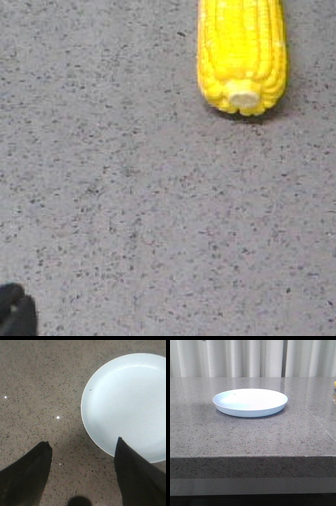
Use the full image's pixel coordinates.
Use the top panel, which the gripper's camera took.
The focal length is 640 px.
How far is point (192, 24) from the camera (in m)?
0.425
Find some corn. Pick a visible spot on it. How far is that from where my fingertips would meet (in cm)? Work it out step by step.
Where the fingertips would meet: at (200, 326), depth ≈ 11.7 cm
Corn: at (244, 15), depth ≈ 36.5 cm
Forward = object depth - fingertip depth = 36.5 - 11.7 = 24.8 cm
Right of the fingertips ≈ 3.2 cm
Down from the fingertips ≈ -10.9 cm
Straight-line distance = sqrt(forward^2 + right^2 + down^2) = sqrt(24.8^2 + 3.2^2 + (-10.9)^2) = 27.3 cm
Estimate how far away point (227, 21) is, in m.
0.363
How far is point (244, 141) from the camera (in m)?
0.365
